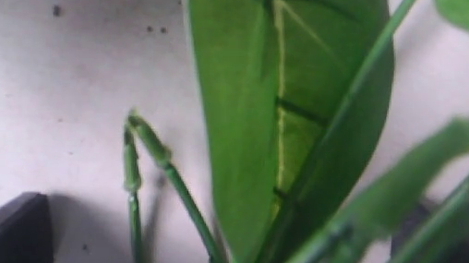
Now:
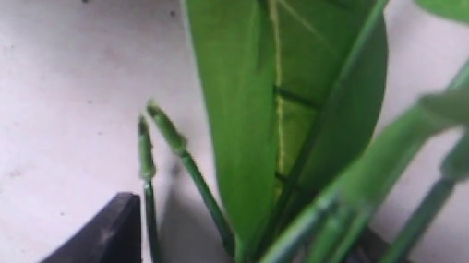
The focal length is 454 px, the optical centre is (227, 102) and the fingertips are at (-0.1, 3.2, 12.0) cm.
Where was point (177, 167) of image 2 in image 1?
[162, 179]
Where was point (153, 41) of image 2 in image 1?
[130, 55]
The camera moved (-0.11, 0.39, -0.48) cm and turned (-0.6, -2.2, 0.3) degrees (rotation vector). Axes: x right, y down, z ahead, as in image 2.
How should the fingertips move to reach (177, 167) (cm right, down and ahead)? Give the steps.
Same point in image 1: (162, 179)
Lens distortion: small
Corrected for the turn = (162, 179) rotated by (0.6, 2.2, -0.3) degrees = (180, 174)
Disparity in y = 174 − 167 = 7 px, too small to triangulate
Depth by eye ≈ 13.2 cm
Right of the camera = (x − centre x) × depth ÷ focal length = (177 − 227) × 13.2 ÷ 454 = -1.5 cm
Down from the camera = (y − centre y) × depth ÷ focal length = (167 − 102) × 13.2 ÷ 454 = 1.9 cm
Offset = (right, down, depth) − fingertips = (-1.5, 1.9, 13.2) − (-0.1, 3.2, 12.0) = (-1.4, -1.3, 1.2) cm
Is that point where the fingertips would close? no
